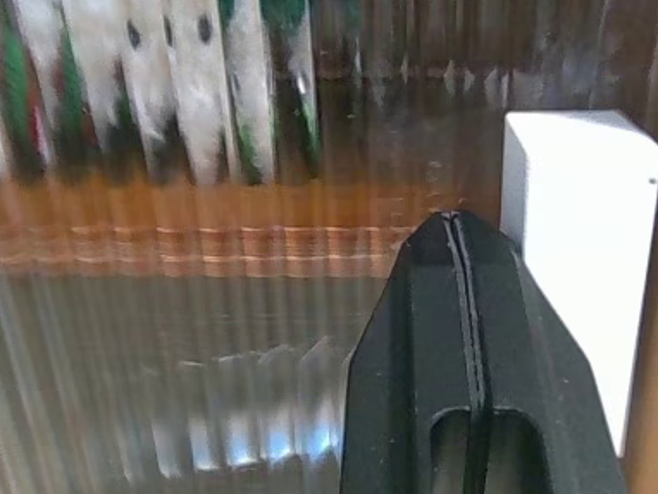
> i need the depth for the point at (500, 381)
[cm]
Approx. 7 cm
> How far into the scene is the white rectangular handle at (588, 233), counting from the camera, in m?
Approx. 0.09 m
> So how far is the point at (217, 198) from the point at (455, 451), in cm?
Approx. 7 cm
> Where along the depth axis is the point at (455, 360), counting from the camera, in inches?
Approx. 3 in
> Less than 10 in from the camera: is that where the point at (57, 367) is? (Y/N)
Y
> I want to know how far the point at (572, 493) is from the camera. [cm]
Approx. 6 cm
